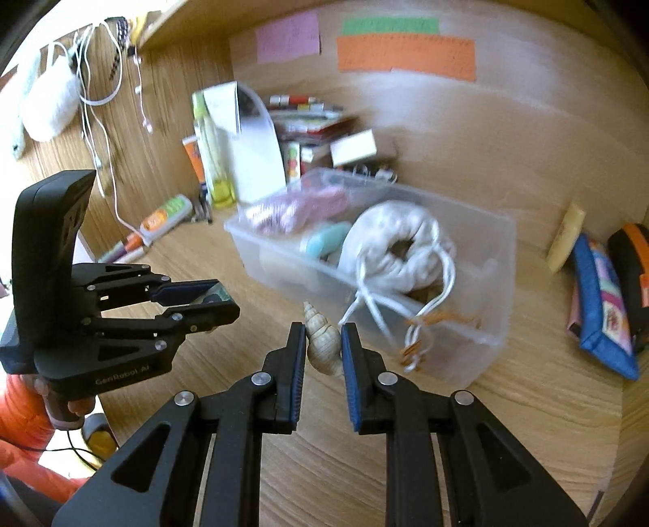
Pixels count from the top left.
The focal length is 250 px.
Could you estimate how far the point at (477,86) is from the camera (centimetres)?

about 20.8 cm

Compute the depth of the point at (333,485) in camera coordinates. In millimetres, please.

about 125 mm

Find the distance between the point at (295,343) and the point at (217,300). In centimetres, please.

about 10.5 cm

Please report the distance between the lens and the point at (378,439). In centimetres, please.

about 14.8 cm

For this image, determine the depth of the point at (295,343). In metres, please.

about 0.100 m

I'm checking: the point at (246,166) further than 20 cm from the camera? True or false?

true

